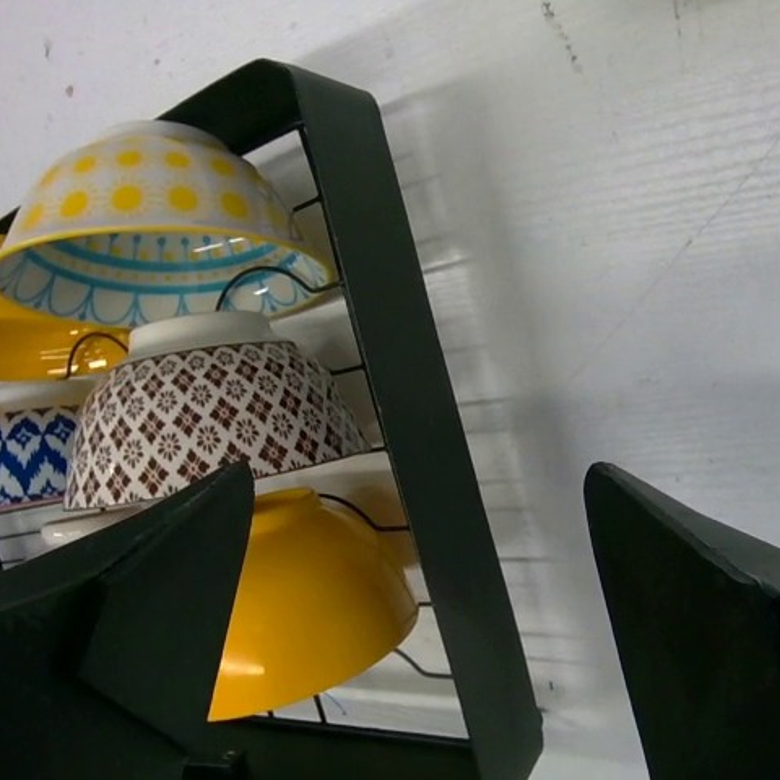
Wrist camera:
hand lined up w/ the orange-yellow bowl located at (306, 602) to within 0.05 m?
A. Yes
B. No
B
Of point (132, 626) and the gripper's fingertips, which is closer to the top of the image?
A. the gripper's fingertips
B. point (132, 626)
A
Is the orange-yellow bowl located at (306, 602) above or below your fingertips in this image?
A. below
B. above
A
